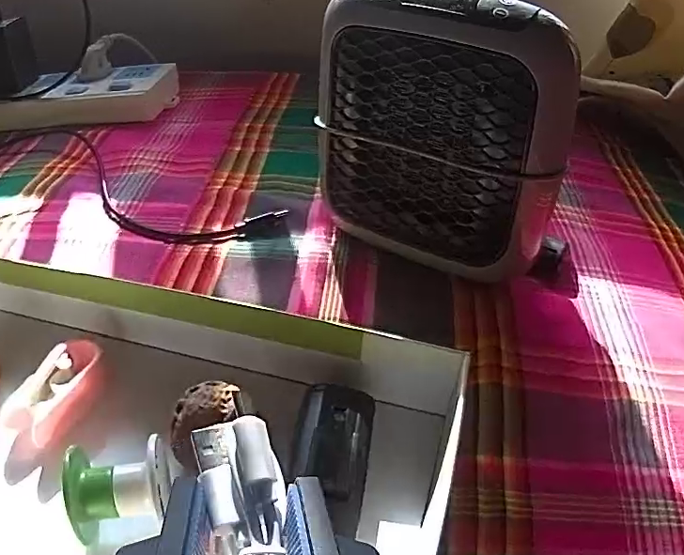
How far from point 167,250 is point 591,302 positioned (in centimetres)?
21.9

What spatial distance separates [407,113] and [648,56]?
331mm

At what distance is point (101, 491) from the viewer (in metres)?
0.154

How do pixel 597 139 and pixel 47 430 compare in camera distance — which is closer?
pixel 47 430

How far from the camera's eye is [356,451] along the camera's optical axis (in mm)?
179

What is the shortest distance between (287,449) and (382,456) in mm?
35

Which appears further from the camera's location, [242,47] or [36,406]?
[242,47]

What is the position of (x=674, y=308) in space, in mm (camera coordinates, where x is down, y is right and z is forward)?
(11, 183, 279)

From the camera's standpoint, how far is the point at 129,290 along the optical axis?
216 millimetres

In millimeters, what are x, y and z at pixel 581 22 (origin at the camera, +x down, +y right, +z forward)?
(-252, 241, 495)

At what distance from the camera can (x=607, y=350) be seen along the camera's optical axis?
25.0cm

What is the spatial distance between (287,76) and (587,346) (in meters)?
0.367

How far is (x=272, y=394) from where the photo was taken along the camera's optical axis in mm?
218

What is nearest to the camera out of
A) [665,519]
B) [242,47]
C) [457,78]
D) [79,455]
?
[79,455]

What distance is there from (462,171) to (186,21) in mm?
431

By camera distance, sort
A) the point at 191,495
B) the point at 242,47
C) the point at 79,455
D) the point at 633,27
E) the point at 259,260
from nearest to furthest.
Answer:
1. the point at 191,495
2. the point at 79,455
3. the point at 259,260
4. the point at 633,27
5. the point at 242,47

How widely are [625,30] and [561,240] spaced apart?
268 mm

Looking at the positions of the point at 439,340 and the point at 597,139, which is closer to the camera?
the point at 439,340

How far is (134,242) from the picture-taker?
0.962 feet

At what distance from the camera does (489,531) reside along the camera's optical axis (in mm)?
179

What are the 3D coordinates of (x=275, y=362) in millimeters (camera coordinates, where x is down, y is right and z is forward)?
(32, -25, 219)

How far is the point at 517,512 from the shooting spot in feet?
0.606

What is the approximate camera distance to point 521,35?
0.203 metres
